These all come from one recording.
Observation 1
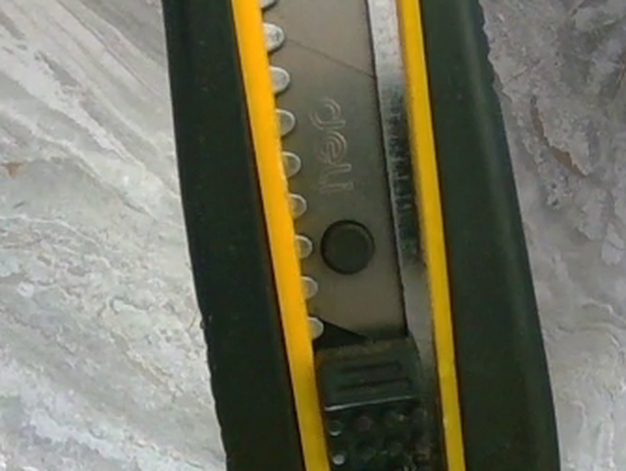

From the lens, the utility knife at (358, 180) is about 3.1 in away.
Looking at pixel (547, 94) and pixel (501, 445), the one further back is pixel (547, 94).
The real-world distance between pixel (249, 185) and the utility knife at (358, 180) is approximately 0.5 in.
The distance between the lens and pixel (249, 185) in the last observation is 2.8 in.
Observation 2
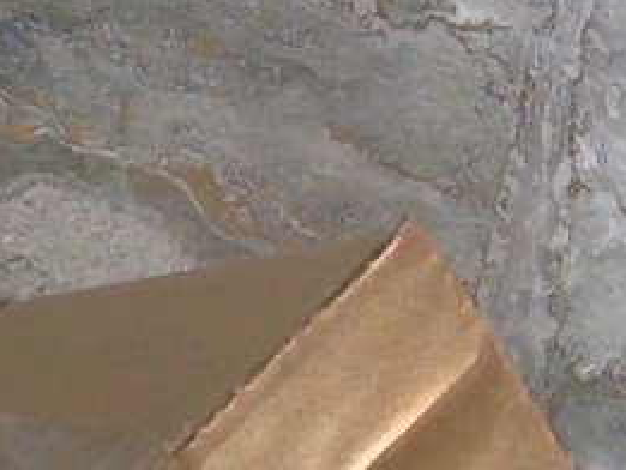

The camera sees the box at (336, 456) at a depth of 3.8 in.
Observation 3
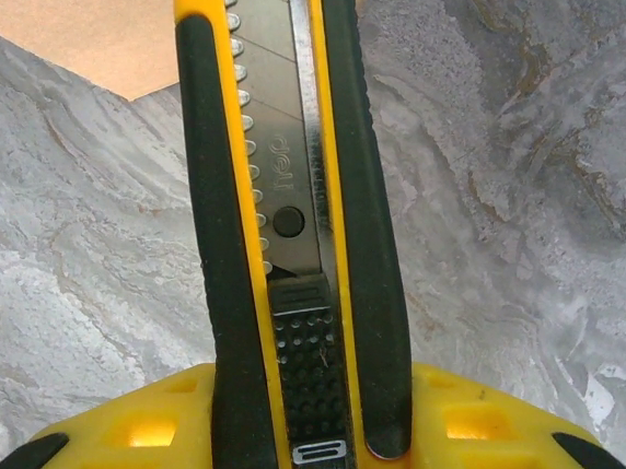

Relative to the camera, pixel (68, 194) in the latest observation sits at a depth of 8.9 in.
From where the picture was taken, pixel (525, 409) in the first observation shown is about 2.8 in away.
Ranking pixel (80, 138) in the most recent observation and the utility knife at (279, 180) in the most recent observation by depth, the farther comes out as pixel (80, 138) in the most recent observation.
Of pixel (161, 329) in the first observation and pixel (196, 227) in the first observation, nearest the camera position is pixel (196, 227) in the first observation.
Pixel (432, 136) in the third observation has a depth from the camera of 9.9 in.
